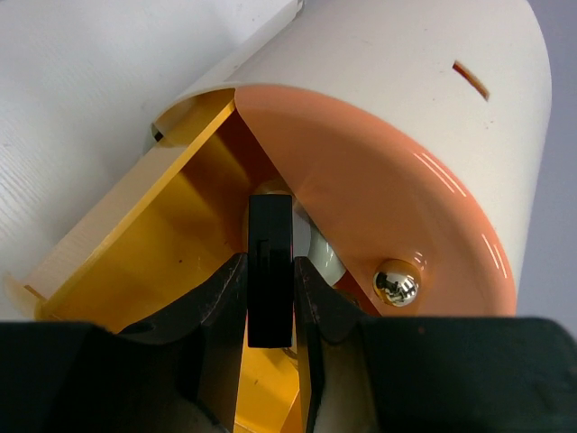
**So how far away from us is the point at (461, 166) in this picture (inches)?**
roughly 5.2 inches

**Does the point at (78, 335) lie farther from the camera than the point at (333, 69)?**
nope

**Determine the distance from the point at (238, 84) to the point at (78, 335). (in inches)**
roughly 5.1 inches

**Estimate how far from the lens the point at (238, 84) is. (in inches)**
roughly 5.7 inches

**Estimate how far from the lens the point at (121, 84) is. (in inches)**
roughly 11.1 inches

